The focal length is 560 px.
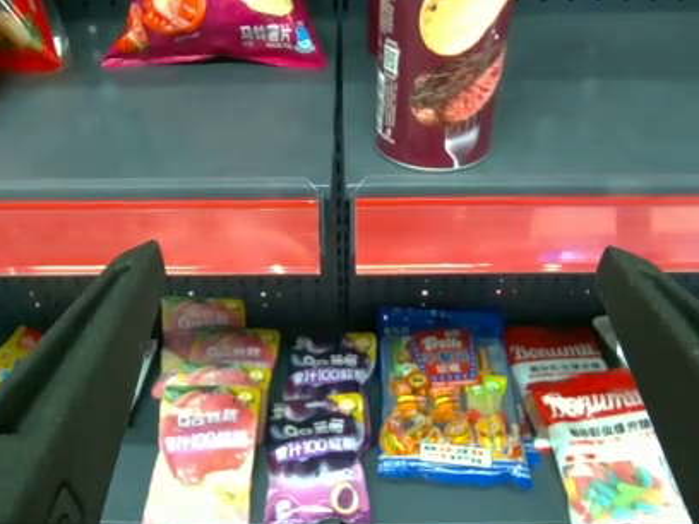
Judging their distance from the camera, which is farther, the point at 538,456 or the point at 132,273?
the point at 538,456

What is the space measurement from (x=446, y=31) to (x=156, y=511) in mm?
517

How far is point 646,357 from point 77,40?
1.627ft

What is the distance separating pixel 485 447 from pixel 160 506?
0.341 meters

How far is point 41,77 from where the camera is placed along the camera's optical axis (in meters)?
0.413

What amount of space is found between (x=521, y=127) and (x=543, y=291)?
0.451 metres

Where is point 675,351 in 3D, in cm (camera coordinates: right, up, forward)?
(5.9, -1.6, 9.9)

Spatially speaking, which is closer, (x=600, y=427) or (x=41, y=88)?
(x=41, y=88)

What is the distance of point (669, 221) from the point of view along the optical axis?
28.6cm

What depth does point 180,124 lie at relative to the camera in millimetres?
348

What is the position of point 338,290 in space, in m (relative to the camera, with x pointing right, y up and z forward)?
(-0.013, -0.038, 0.723)

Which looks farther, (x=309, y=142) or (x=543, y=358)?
(x=543, y=358)

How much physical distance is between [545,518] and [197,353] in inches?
16.78

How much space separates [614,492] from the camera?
564 mm

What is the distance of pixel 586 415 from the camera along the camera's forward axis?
1.985ft

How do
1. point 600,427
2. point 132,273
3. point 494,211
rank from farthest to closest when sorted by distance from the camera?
point 600,427 → point 494,211 → point 132,273

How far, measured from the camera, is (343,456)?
582mm

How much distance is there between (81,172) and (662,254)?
311mm

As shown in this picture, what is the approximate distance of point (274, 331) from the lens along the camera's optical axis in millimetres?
704

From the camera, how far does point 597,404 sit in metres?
0.612

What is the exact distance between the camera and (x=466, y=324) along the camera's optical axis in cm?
71.6

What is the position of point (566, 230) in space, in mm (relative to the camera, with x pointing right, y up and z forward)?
(111, 16, 287)

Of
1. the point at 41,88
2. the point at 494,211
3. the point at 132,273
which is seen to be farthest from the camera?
the point at 41,88
